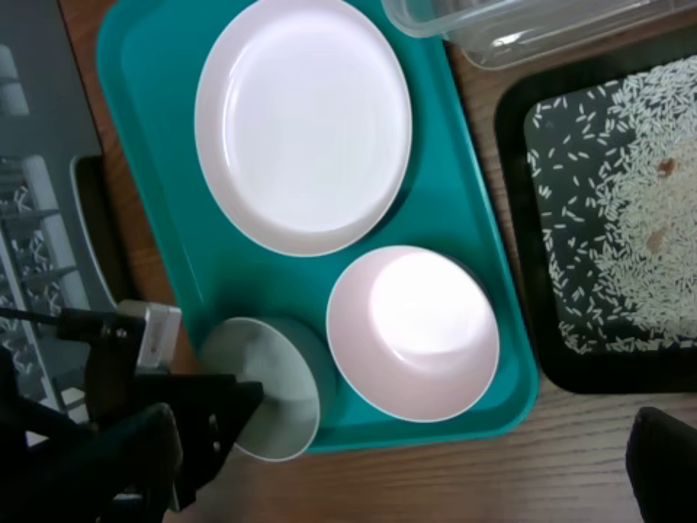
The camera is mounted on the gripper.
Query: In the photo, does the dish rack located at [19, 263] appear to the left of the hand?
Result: yes
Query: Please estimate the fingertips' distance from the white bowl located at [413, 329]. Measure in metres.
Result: 0.255
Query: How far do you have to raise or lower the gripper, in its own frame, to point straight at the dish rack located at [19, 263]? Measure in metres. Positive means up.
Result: -0.092
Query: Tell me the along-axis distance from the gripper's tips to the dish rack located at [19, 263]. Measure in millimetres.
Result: 275
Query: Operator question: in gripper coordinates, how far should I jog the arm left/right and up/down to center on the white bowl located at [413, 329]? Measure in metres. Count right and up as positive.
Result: 0.008, -0.121
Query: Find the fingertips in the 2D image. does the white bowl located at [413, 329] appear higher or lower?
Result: higher
